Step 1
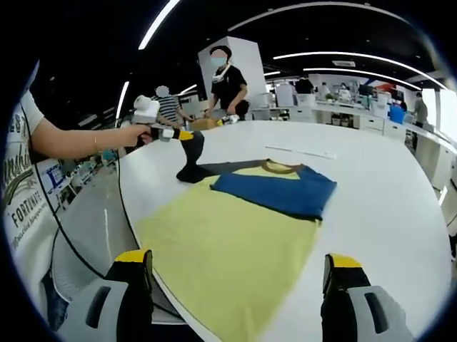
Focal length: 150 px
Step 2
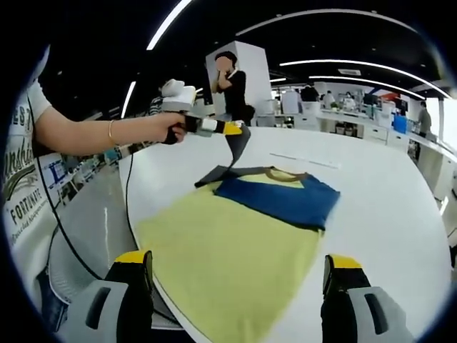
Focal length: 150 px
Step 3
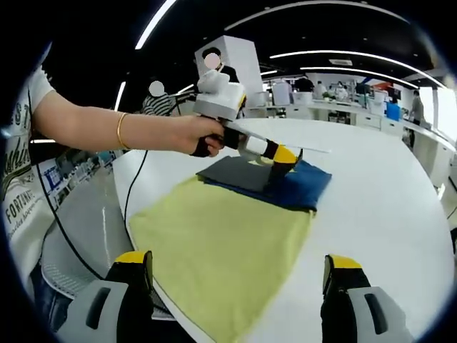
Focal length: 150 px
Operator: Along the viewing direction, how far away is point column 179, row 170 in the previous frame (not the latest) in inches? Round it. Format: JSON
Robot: {"value_in": 24}
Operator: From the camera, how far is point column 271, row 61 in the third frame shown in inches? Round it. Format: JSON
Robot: {"value_in": 162}
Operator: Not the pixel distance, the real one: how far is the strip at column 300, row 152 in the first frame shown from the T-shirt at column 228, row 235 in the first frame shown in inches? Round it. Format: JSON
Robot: {"value_in": 17}
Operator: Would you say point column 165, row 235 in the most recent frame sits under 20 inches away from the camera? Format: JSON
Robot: {"value": true}
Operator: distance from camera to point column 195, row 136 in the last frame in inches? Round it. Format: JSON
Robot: {"value_in": 8}
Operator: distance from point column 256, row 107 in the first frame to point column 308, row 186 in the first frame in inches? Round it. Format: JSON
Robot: {"value_in": 107}
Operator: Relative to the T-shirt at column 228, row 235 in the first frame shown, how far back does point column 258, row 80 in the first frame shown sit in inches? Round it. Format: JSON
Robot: {"value_in": 92}
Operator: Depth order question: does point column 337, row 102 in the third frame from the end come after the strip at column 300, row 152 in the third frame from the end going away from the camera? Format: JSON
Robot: {"value": true}
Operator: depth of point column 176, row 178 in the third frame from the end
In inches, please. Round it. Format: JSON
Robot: {"value_in": 20}
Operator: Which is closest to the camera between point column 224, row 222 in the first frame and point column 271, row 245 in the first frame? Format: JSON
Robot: {"value": "point column 271, row 245 in the first frame"}
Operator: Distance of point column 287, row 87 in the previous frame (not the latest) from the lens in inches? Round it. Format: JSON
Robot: {"value_in": 193}
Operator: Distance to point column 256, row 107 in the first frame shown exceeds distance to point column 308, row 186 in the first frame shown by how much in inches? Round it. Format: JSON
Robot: {"value_in": 90}
